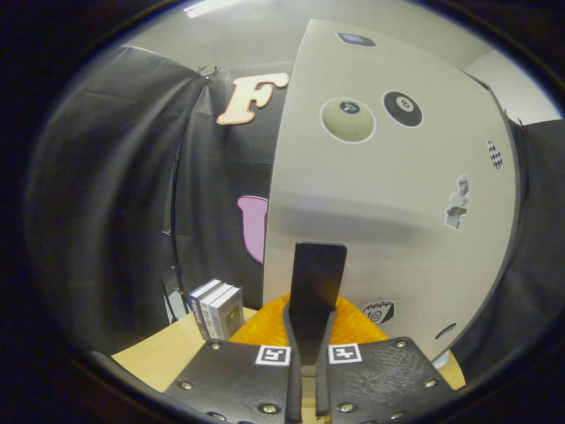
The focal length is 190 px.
Where along the depth axis is the spot at pixel column 333, row 120, counting from the camera?
Options: 13.0 cm | 6.5 cm
13.0 cm
Need the closer of the spot at pixel column 307, row 298 and the spot at pixel column 186, row 251 to the camera.
Options: the spot at pixel column 307, row 298 | the spot at pixel column 186, row 251
the spot at pixel column 307, row 298
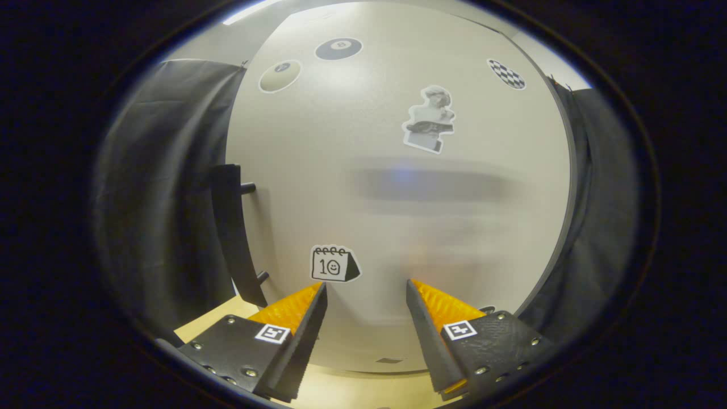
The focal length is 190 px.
Where along the depth axis is the flat cabinet door at column 364, row 188, counting from the camera?
Options: 1.5 cm | 3.1 cm | 6.2 cm | 12.4 cm
12.4 cm
Need the closer of the spot at pixel column 462, row 181 and the small calendar sticker at column 334, row 263 to the camera.
Options: the small calendar sticker at column 334, row 263 | the spot at pixel column 462, row 181
the spot at pixel column 462, row 181
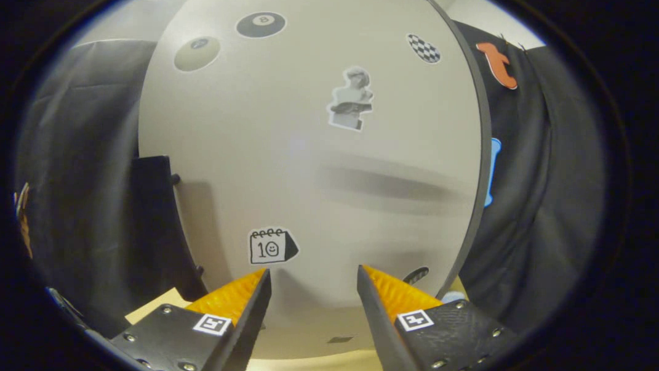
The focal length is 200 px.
Where along the depth axis is the pale cabinet door at column 310, row 147, counting from the camera?
Options: 14.0 cm | 8.8 cm
14.0 cm
Need the closer of the spot at pixel column 404, row 320 and the spot at pixel column 355, row 163 to the camera.
Options: the spot at pixel column 355, row 163 | the spot at pixel column 404, row 320
the spot at pixel column 404, row 320
